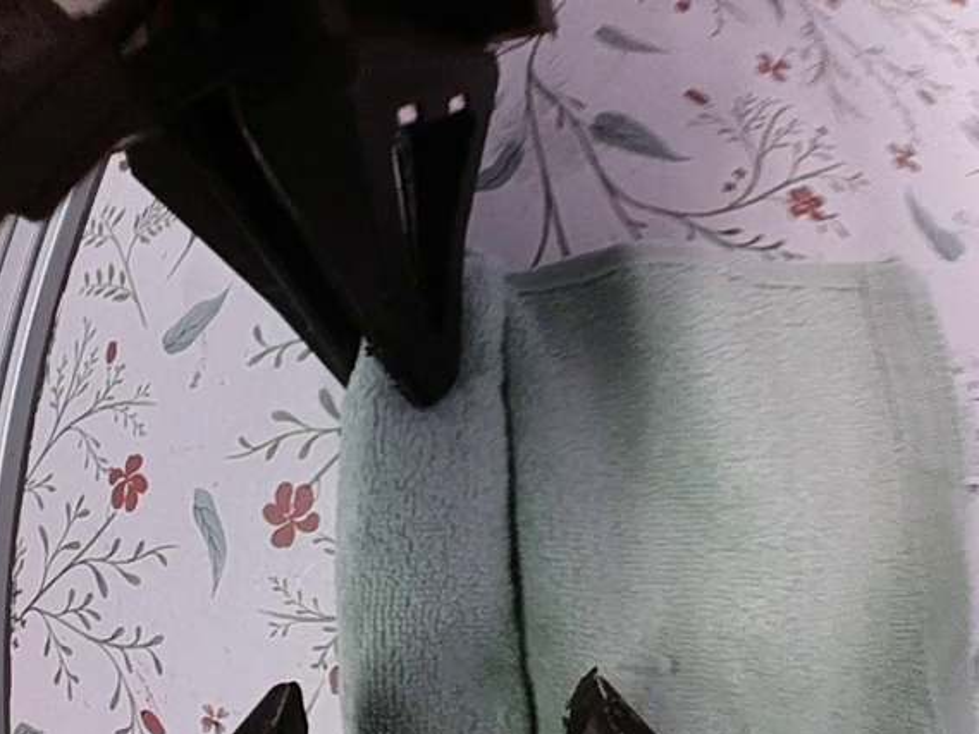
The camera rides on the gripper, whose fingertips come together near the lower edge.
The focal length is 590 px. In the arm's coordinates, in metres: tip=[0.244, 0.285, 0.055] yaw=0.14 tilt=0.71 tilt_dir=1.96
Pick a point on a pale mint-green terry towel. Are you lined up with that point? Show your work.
Pale mint-green terry towel: pixel (682, 485)
Going straight down, the gripper lands at: (455, 687)
Offset right in the picture ≈ 0.052 m
Offset up in the picture ≈ 0.040 m
Picture right, in the arm's axes = (cos(yaw), sin(yaw)) = (cos(0.14), sin(0.14)) = (0.990, 0.140)
Picture up, in the arm's axes = (-sin(yaw), cos(yaw)) = (-0.140, 0.990)
Move = offset right * picture right + offset up * picture up = 0.052 * (0.990, 0.140) + 0.040 * (-0.140, 0.990) = (0.046, 0.047) m
Goal = tip + move = (0.244, 0.285) + (0.046, 0.047) = (0.290, 0.332) m
Length of the move = sqrt(0.046^2 + 0.047^2) = 0.066 m
Lined up (within 0.02 m)? 0.066 >= 0.02, so no
